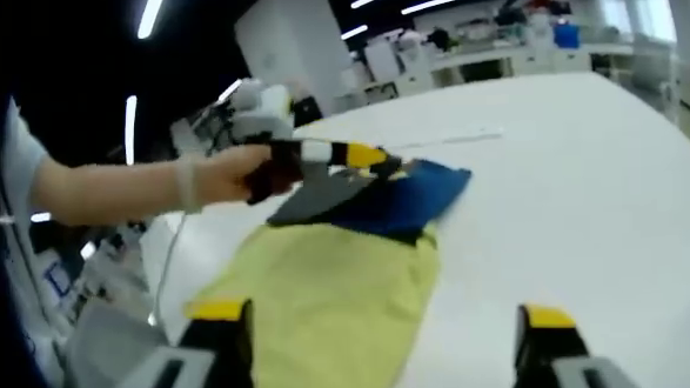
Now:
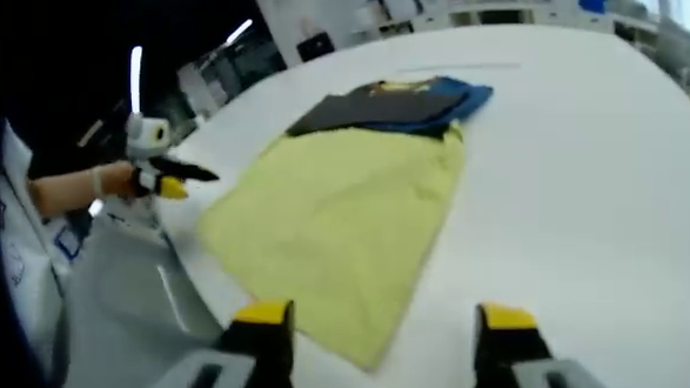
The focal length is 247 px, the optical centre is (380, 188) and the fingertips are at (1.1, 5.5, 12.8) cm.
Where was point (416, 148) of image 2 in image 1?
[389, 255]
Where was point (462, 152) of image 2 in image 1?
[436, 260]
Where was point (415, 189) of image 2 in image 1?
[387, 306]
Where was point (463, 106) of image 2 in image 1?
[438, 200]
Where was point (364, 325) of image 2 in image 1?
out of view
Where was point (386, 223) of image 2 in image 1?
[358, 344]
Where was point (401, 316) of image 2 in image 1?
out of view
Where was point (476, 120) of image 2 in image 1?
[452, 215]
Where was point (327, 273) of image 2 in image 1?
out of view
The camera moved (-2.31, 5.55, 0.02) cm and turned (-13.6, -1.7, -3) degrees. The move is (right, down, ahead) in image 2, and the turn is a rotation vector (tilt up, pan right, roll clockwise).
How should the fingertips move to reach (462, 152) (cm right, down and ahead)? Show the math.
Same point in image 1: (436, 260)
Lens distortion: too large to triangulate
Estimated depth ~ 24.1 cm
Right of the camera ~ 8.4 cm
Down from the camera ~ -3.7 cm
Offset = (right, down, depth) - fingertips = (8.4, -3.7, 24.1) - (1.1, 5.5, 12.8) = (7.3, -9.2, 11.3) cm
Between the fingers? no
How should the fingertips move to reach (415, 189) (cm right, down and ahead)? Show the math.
Same point in image 1: (387, 306)
Lens distortion: too large to triangulate
Estimated depth ~ 22.3 cm
Right of the camera = (x - centre x) * depth / focal length = (415 - 380) * 22.3 / 247 = 3.2 cm
Down from the camera = (y - centre y) * depth / focal length = (189 - 188) * 22.3 / 247 = 0.1 cm
Offset = (right, down, depth) - fingertips = (3.2, 0.1, 22.3) - (1.1, 5.5, 12.8) = (2.1, -5.4, 9.5) cm
Between the fingers? no
